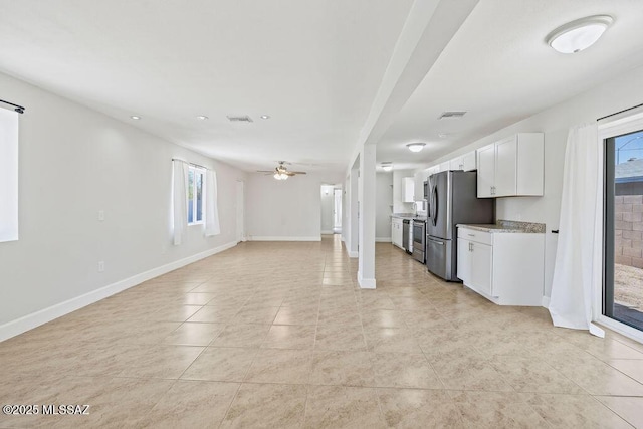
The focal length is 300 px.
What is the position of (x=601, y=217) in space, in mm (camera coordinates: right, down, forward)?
(2897, 31, 3088)

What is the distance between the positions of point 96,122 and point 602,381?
227 inches

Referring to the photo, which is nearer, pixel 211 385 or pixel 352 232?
pixel 211 385

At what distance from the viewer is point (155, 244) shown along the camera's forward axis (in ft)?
17.0

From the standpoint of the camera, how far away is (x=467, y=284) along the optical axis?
4.54 m

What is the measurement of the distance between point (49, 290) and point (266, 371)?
8.99 feet

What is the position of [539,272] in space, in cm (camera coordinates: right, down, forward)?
(277, 74, 379)

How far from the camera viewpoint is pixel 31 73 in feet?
9.14

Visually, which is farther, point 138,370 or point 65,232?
point 65,232

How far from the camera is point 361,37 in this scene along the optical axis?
2135 mm

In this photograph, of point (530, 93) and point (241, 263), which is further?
point (241, 263)

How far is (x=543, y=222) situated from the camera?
385 cm

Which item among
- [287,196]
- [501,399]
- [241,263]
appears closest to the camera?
[501,399]

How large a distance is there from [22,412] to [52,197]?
7.66 ft

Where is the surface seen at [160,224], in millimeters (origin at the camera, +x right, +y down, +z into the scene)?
(-2887, 180, 5340)

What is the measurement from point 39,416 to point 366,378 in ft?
6.63

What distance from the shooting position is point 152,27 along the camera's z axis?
2.06m

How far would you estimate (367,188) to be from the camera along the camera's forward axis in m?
4.55

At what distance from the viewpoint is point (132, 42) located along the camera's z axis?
2252mm

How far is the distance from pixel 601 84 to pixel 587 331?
2.48 metres

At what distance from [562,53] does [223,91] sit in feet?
10.1

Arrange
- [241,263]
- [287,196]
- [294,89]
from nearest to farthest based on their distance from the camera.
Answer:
1. [294,89]
2. [241,263]
3. [287,196]

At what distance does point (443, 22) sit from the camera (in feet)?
4.96
